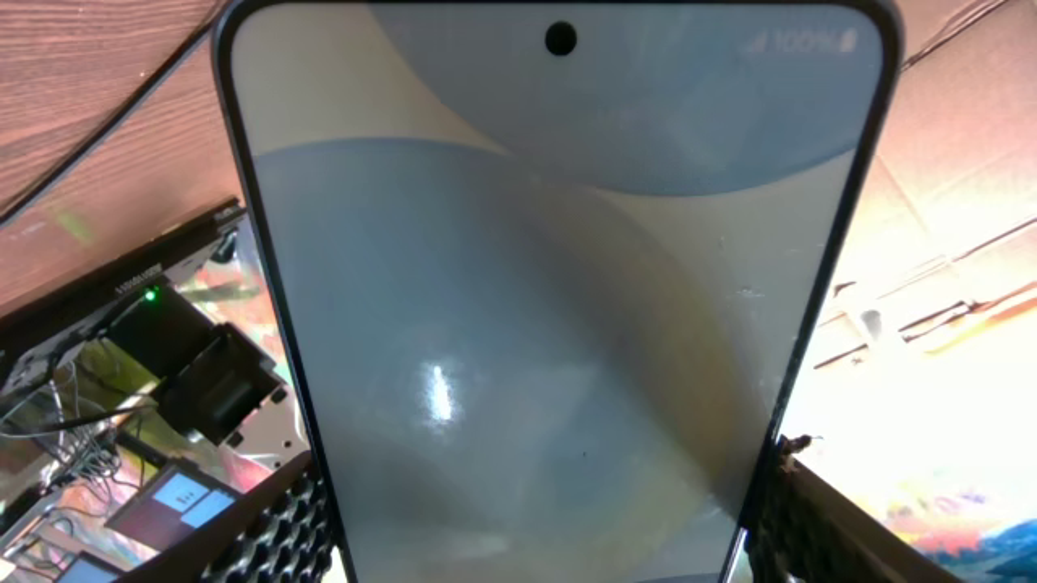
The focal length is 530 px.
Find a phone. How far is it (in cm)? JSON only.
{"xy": [553, 177], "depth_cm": 6.5}
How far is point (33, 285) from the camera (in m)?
0.346
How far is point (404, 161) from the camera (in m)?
0.064
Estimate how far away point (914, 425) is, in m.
0.984
